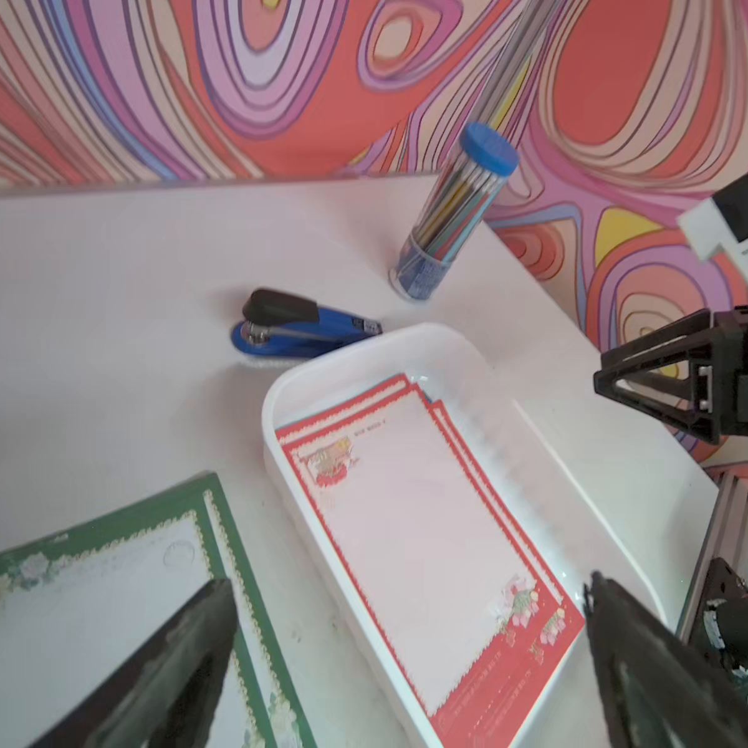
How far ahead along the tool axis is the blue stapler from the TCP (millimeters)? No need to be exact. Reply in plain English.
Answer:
The fingertips would draw level with the blue stapler after a forward move of 313mm.
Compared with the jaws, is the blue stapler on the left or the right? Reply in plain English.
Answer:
The blue stapler lies to the gripper's left.
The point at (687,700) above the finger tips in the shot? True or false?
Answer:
False.
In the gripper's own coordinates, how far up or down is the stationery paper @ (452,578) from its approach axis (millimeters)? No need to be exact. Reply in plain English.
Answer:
For the arm to point straight at the stationery paper @ (452,578), its up/down shift in gripper coordinates is 235mm down.
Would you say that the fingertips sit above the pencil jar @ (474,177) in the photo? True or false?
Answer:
False.
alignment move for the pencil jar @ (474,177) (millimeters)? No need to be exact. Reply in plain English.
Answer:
The horizontal and vertical correction to target the pencil jar is 71mm to the right and 56mm up.
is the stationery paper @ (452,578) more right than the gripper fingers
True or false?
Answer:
True
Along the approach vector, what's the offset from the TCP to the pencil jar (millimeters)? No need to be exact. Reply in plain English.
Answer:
Depth-wise, along the approach, the pencil jar lies in front of the fingers by 419mm.
